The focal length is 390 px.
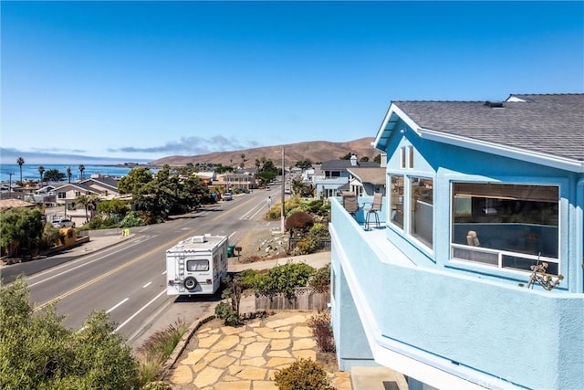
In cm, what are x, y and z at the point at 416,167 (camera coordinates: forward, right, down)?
(748, 241, -53)

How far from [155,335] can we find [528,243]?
13.3m

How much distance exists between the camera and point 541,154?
15.4 ft

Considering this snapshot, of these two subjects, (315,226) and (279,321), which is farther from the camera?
(315,226)

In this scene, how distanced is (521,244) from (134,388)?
768cm

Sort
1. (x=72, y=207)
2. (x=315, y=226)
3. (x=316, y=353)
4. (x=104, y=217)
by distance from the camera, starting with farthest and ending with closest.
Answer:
1. (x=72, y=207)
2. (x=104, y=217)
3. (x=315, y=226)
4. (x=316, y=353)

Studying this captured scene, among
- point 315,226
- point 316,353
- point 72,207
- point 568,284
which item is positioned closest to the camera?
point 568,284

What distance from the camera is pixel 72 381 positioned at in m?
5.87

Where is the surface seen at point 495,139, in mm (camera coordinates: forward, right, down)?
(5293, 2796, -763)

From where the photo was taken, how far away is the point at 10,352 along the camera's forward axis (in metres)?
5.70

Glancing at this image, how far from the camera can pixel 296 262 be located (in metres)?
25.4

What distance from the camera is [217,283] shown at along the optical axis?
2039 cm

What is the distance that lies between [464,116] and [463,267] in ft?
8.87

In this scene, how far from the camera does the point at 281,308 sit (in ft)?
56.0

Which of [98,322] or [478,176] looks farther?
[98,322]

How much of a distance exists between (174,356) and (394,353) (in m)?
9.90

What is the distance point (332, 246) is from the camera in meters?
13.1

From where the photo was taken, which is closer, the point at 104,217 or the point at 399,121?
the point at 399,121

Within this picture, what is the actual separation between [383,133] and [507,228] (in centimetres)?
457

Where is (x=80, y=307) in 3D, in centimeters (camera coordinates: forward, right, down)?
(1900, -1040, 552)

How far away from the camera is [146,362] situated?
11.6 meters

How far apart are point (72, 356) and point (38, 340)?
62cm

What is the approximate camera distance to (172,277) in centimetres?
1916
